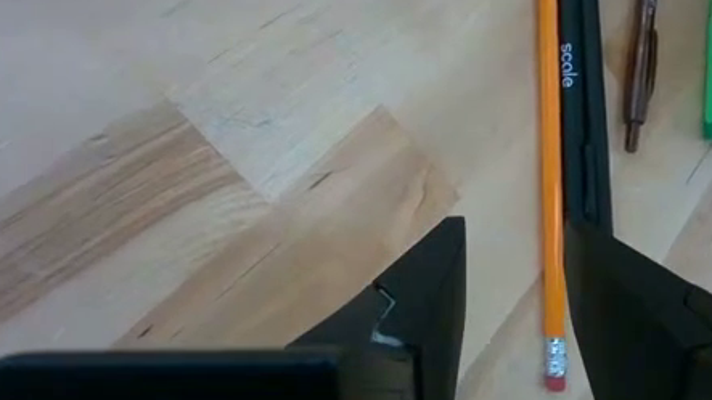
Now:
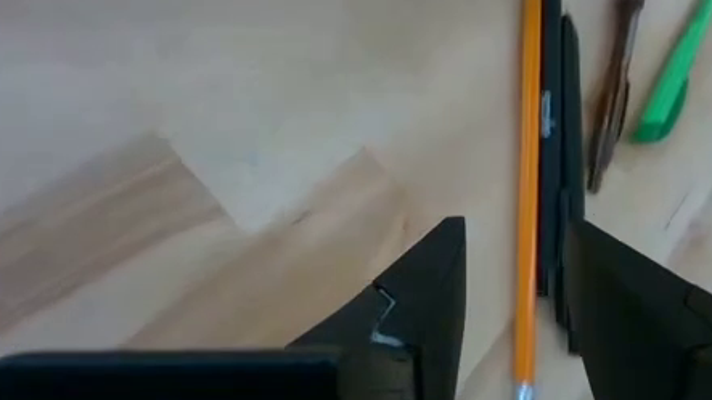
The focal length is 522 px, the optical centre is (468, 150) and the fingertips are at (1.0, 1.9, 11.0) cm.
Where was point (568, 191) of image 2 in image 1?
[592, 146]
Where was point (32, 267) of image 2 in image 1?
[55, 240]
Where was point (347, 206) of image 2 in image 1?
[367, 166]
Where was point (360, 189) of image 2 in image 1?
[379, 148]
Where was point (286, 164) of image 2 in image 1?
[302, 126]
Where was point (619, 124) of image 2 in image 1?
[650, 79]
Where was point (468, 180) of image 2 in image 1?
[489, 134]
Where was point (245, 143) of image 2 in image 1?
[257, 107]
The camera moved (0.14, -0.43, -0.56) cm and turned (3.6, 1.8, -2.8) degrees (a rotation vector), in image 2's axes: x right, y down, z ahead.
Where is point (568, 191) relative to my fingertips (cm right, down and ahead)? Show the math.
Match in image 1: (592, 146)
Lens distortion: small
Without the rotation = (592, 146) rotated by (-3.6, -1.8, 2.8) degrees = (574, 184)
Parallax in y = 184 - 191 = -7 px, too small to triangulate
Depth ≈ 21.5 cm
Right of the camera = (x - centre x) * depth / focal length = (568 - 468) * 21.5 / 522 = 4.1 cm
Down from the camera = (y - centre y) * depth / focal length = (191 - 150) * 21.5 / 522 = 1.7 cm
From the fingertips = (right, down, depth) - fingertips = (4.1, 1.7, 21.5) - (1.0, 1.9, 11.0) = (3.1, -0.2, 10.5) cm
Between the fingers? no
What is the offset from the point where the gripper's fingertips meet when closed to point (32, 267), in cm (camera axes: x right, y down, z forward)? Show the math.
Match in image 1: (55, 240)
Lens distortion: small
Without the rotation = (55, 240) rotated by (-3.6, -1.8, 2.8) degrees = (18, 255)
Parallax in x = 18 - 32 = -14 px
Pixels from centre = 18 - 468 = -450 px
Depth = (focal length * move right - pixels from centre * move ahead) / parallax = (522 * 0.14 - (-450) * (-0.56)) / (-14) = (73.08 - 252) / (-14) = -178.92 / (-14) = 12.8 cm
Right of the camera = (x - centre x) * depth / focal length = (32 - 468) * 12.8 / 522 = -10.7 cm
Down from the camera = (y - centre y) * depth / focal length = (267 - 150) * 12.8 / 522 = 2.9 cm
From the fingertips = (right, down, depth) - fingertips = (-10.7, 2.9, 12.8) - (1.0, 1.9, 11.0) = (-11.7, 1.0, 1.8) cm
Between the fingers? no
